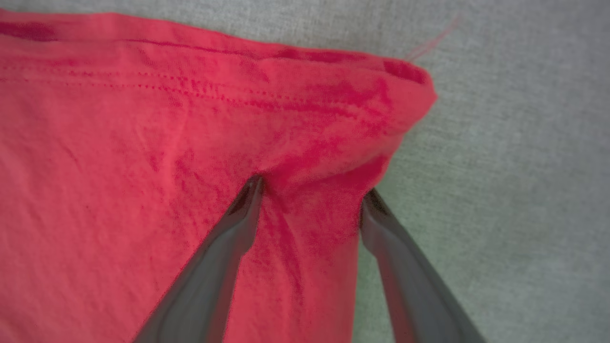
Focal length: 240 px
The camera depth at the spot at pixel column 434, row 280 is 0.06 meters.
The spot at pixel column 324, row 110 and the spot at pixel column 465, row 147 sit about 0.06 meters from each other.
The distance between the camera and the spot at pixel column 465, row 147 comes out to 0.09 meters.
